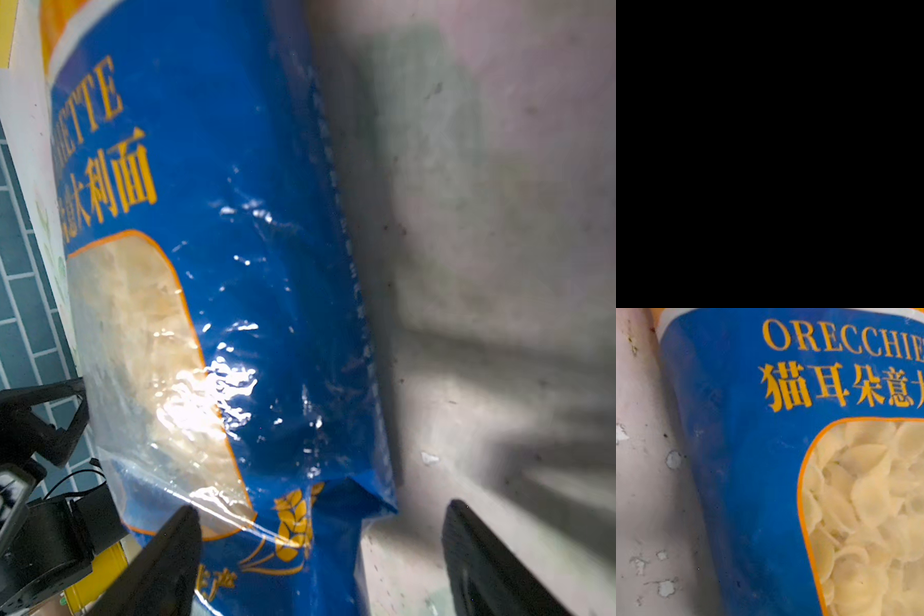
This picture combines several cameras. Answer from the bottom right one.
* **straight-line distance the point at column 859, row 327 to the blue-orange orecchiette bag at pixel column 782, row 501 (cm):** 7.7
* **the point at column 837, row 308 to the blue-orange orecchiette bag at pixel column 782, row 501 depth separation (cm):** 3.1
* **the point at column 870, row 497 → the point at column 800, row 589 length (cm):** 4.3
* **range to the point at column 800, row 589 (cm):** 12.5
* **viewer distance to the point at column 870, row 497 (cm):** 14.5
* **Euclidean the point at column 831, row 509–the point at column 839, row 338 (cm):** 6.2
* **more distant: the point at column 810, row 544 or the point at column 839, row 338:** point at column 839, row 338
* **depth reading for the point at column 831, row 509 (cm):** 13.7
